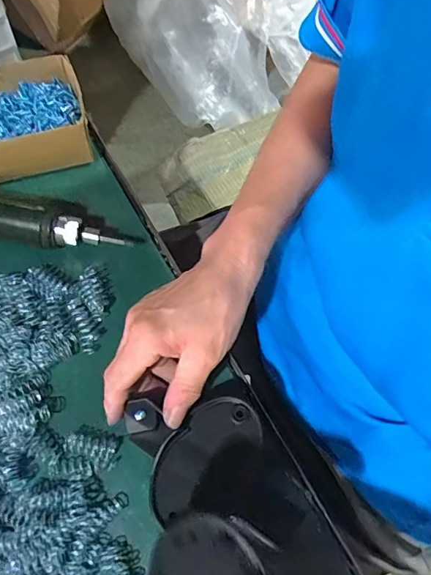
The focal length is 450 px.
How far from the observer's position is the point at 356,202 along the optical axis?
0.28 m

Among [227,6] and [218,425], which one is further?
[227,6]

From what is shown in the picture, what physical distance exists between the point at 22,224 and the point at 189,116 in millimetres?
729

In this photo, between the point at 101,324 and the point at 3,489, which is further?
the point at 101,324

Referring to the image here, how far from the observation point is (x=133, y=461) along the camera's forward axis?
0.34 metres

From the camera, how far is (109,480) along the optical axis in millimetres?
336

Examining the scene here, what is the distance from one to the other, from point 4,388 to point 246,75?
89.6 centimetres

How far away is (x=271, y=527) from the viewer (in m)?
0.32

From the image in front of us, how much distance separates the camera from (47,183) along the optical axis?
0.43 metres

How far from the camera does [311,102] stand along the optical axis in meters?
0.35

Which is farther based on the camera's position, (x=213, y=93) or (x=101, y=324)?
(x=213, y=93)

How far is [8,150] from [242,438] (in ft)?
1.03

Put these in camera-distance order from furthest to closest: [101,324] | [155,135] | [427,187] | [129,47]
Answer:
1. [155,135]
2. [129,47]
3. [101,324]
4. [427,187]

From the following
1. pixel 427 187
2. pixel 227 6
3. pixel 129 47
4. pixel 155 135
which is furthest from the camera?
pixel 155 135

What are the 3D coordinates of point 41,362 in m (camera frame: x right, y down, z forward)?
(-0.140, 0.060, 0.356)

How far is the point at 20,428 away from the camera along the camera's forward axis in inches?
13.06

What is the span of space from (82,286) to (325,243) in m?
0.20

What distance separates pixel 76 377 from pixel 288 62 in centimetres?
87.9

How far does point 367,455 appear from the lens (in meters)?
0.35

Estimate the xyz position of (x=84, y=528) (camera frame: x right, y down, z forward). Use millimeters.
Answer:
(-94, 172, 319)

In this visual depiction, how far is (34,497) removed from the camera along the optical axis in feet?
1.06

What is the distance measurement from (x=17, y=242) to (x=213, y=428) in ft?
0.78

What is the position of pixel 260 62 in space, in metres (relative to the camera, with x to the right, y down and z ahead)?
(0.100, -0.502, 1.009)
